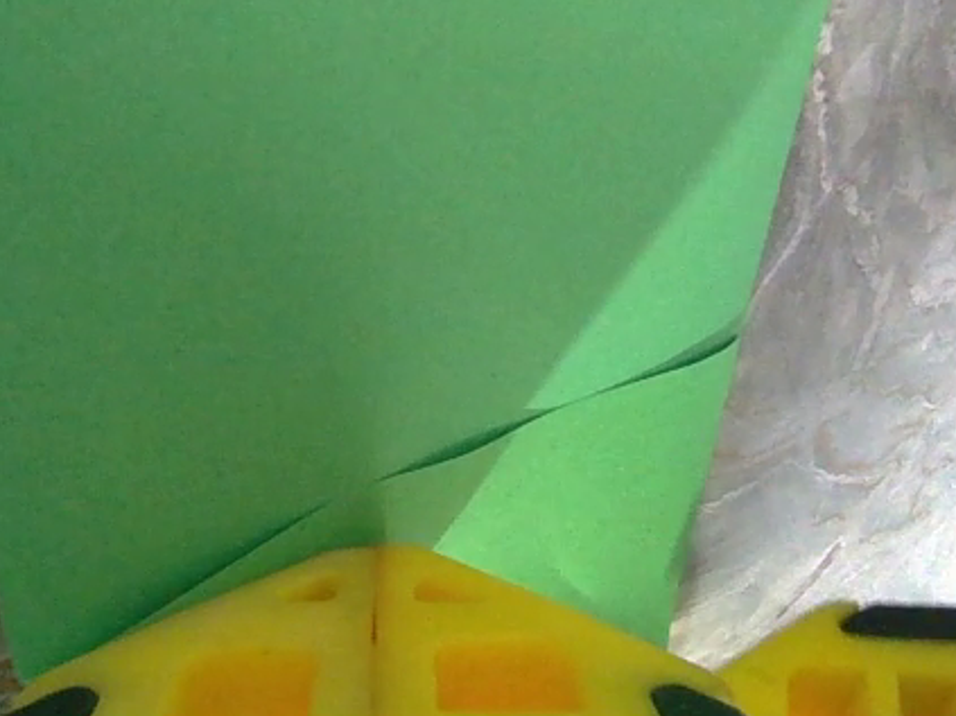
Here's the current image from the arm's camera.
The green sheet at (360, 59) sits 56 mm from the gripper's fingertips.
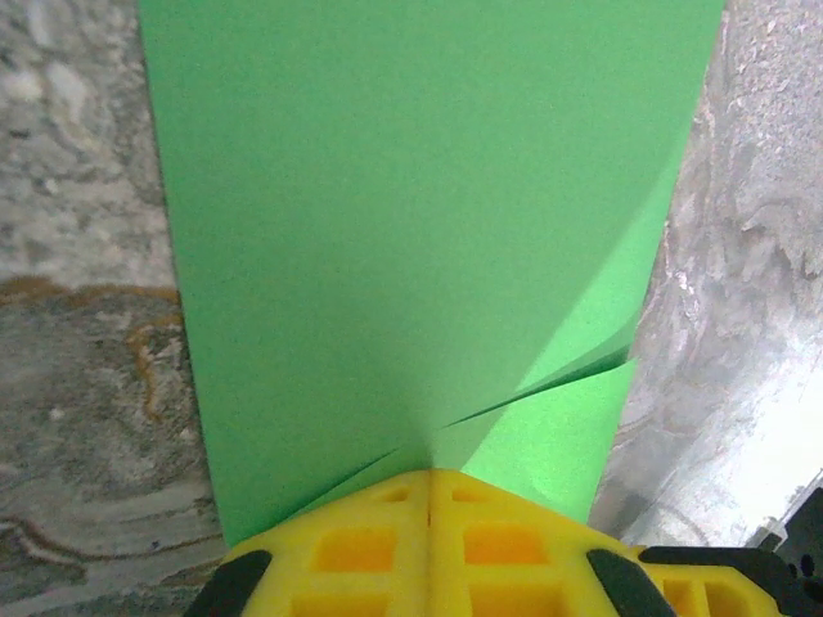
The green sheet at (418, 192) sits 56 mm from the gripper's fingertips.
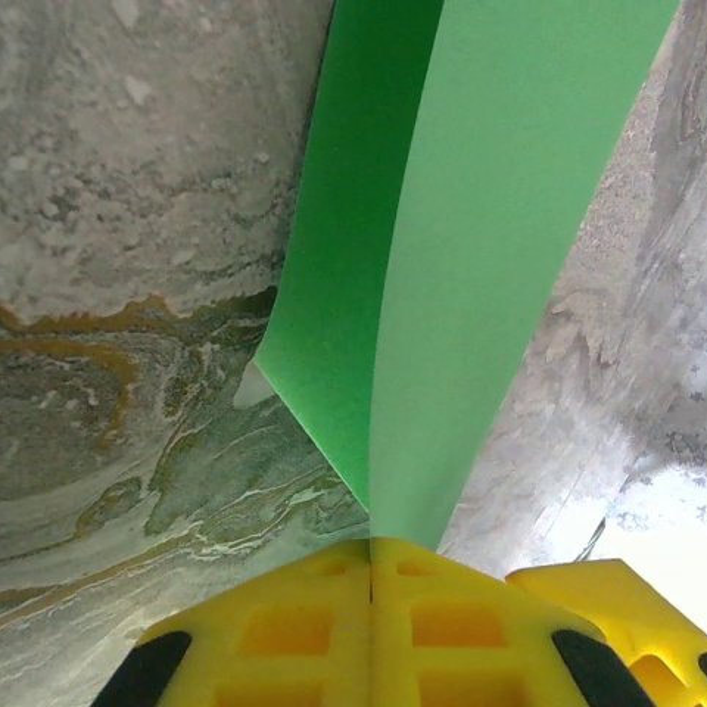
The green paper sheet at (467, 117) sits 74 mm from the gripper's fingertips.
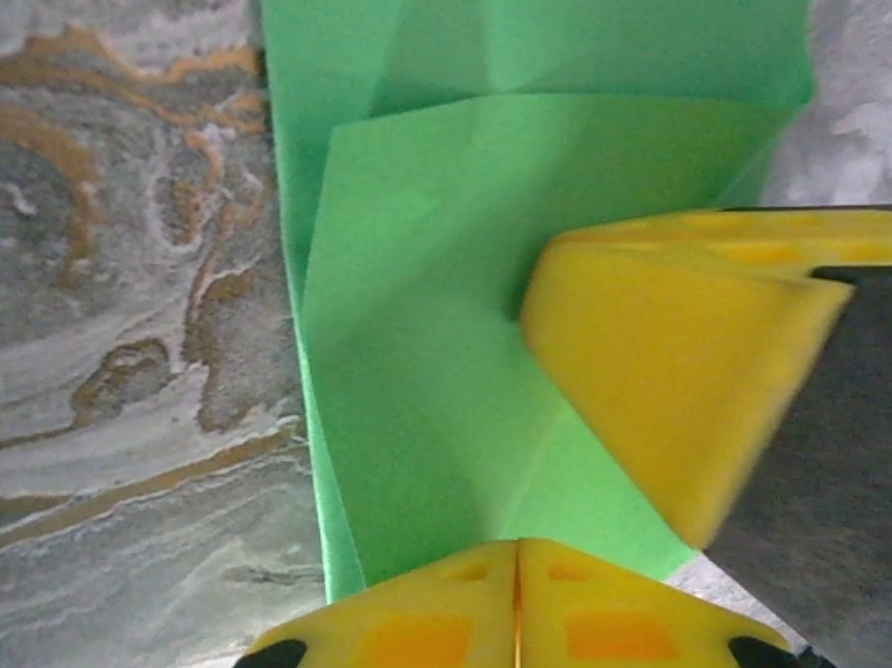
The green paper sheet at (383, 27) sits 73 mm from the gripper's fingertips.
